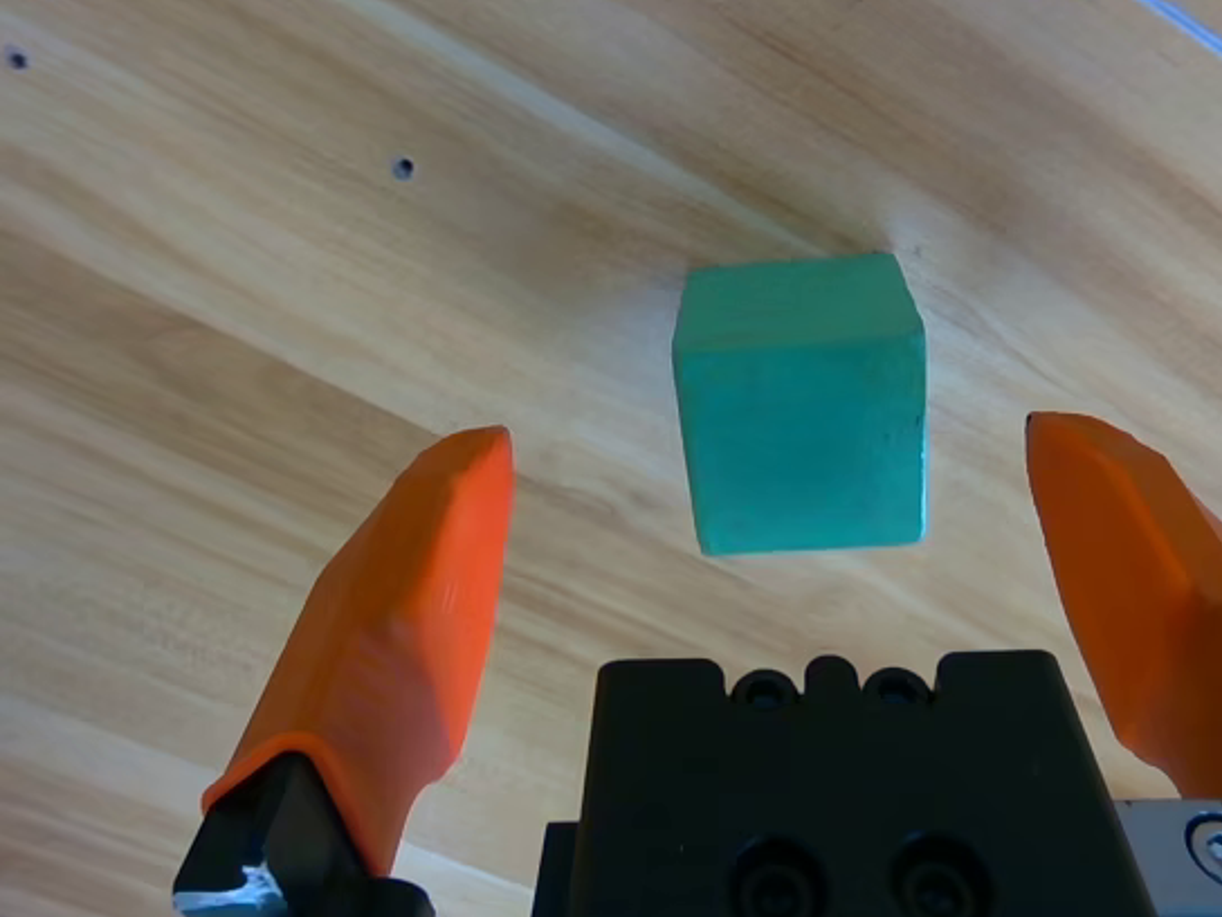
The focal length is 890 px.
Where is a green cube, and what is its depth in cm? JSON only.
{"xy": [805, 405], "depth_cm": 14.3}
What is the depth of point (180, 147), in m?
0.168
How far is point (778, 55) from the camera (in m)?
0.156
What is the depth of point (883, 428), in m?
0.144
